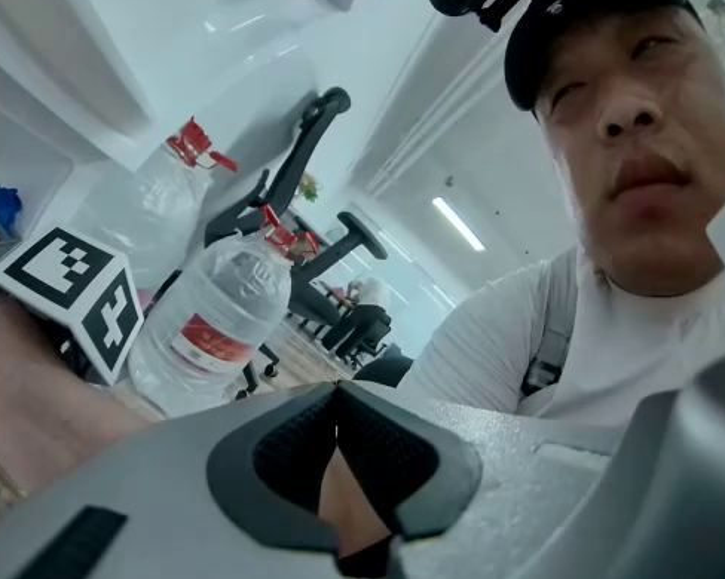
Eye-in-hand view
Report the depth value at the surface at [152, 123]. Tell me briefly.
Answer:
Roughly 0.12 m from the viewpoint.
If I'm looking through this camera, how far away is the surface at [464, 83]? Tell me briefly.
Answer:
Roughly 1.70 m from the viewpoint.
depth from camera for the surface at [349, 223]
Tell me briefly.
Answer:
0.73 m from the camera.
